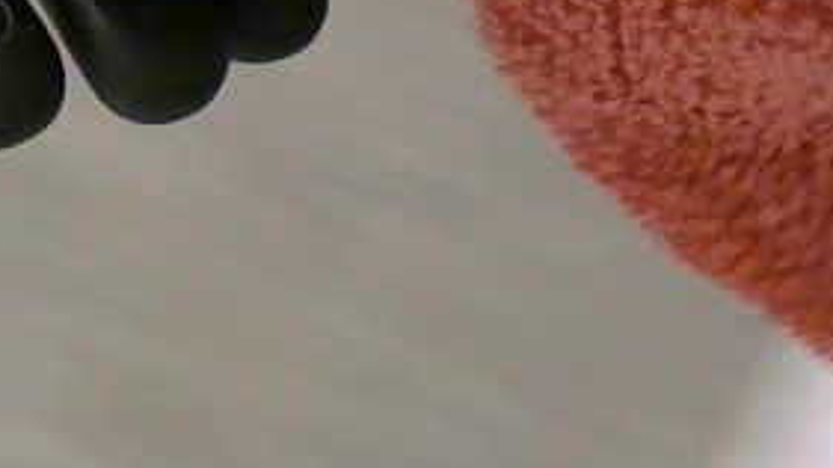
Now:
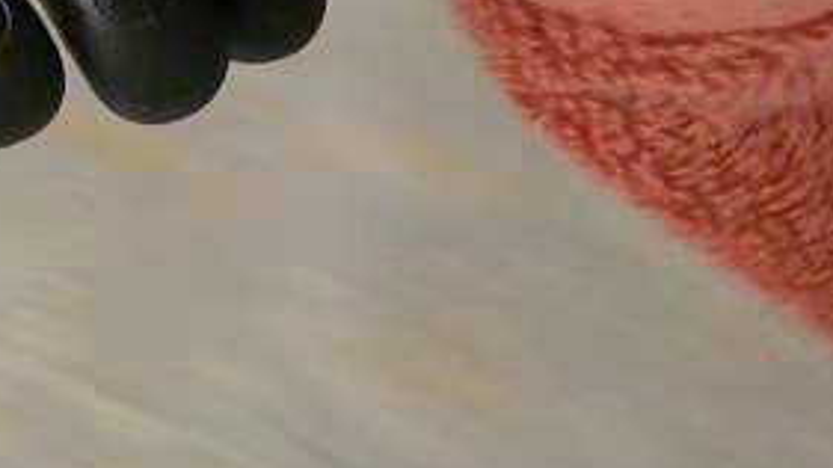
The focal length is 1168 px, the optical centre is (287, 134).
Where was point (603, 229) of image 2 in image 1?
[72, 164]
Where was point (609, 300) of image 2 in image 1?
[68, 233]
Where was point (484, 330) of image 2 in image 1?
out of view
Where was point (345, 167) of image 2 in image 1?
out of view
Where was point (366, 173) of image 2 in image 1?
out of view
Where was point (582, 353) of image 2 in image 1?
[35, 281]
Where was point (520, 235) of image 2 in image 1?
out of view
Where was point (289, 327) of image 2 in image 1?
out of view
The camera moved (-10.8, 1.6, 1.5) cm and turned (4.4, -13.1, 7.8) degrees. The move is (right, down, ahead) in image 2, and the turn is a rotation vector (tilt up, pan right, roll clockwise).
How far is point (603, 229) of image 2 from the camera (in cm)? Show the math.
Match in image 1: (72, 164)
Lens distortion: small
Without the rotation = (72, 164) rotated by (-4.4, 13.1, -7.8) degrees = (352, 264)
Parallax in x = 352 − 603 = -251 px
Pixels from centre = 352 − 287 = 65 px
Depth = (focal length × move right − pixels from centre × move ahead) / parallax = (1168 × (-10.8) − 65 × 1.5) / (-251) = (-12614.4 − 97.5) / (-251) = -12711.9 / (-251) = 50.6 cm
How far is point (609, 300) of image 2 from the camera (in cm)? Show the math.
Match in image 1: (68, 233)
Lens distortion: small
Without the rotation = (68, 233) rotated by (-4.4, 13.1, -7.8) degrees = (358, 333)
Parallax in x = 358 − 609 = -251 px
Pixels from centre = 358 − 287 = 71 px
Depth = (focal length × move right − pixels from centre × move ahead) / parallax = (1168 × (-10.8) − 71 × 1.5) / (-251) = (-12614.4 − 106.5) / (-251) = -12720.9 / (-251) = 50.7 cm
